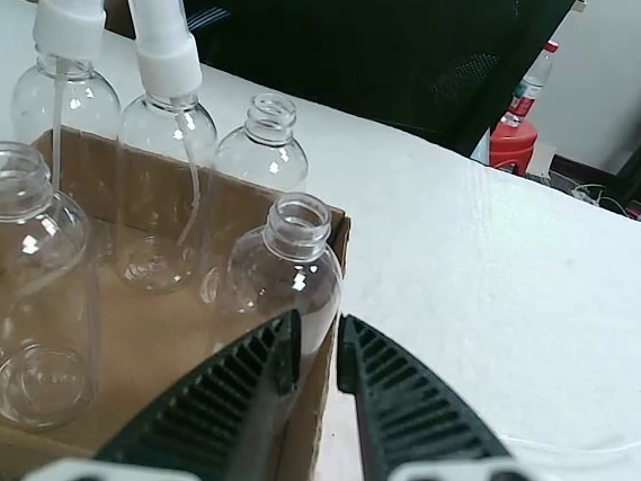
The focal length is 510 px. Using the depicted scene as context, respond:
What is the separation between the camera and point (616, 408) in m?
0.278

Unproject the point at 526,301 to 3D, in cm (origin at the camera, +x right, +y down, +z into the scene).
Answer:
(13.4, 4.0, 32.7)

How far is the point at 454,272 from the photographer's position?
1.081 ft

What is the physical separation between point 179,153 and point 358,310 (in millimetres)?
131

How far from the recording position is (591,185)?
2288 mm

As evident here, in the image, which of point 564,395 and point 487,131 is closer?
point 564,395

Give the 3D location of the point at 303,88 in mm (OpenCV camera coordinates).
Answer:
(-20, -183, 614)

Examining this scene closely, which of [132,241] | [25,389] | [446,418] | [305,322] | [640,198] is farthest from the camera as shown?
[640,198]

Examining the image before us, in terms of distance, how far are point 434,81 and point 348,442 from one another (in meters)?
0.461

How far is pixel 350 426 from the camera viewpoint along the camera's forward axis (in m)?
0.226

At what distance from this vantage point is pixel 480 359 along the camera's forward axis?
10.95 inches

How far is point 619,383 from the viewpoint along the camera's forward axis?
0.962 ft

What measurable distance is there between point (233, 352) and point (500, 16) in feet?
1.604

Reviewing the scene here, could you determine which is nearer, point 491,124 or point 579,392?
point 579,392

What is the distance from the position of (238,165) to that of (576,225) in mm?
324

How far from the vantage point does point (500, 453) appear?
8.4 cm

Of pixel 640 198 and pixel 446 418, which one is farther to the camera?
pixel 640 198

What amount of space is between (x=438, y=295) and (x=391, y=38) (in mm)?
342

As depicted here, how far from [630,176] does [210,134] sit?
2.349 metres

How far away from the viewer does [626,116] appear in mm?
2085

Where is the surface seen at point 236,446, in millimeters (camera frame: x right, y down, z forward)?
(-15, 36, 89)

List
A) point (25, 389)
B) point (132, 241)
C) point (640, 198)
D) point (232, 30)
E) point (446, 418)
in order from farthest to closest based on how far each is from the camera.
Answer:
point (640, 198) → point (232, 30) → point (132, 241) → point (25, 389) → point (446, 418)

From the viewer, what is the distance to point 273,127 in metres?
0.192
